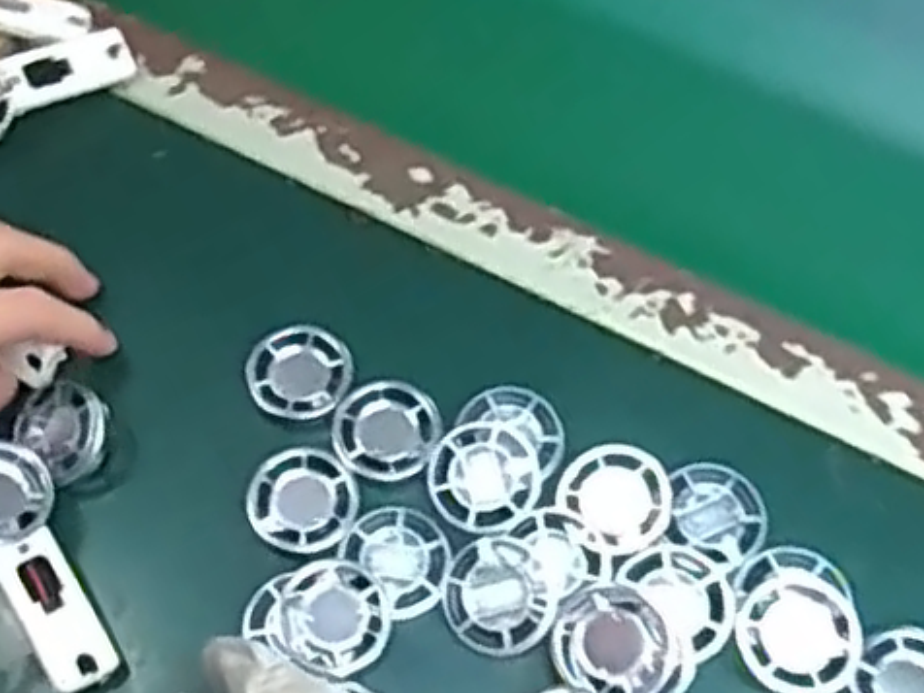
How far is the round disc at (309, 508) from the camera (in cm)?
45.0
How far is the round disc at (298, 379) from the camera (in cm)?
47.3
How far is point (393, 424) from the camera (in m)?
0.457
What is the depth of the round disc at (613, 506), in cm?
44.0
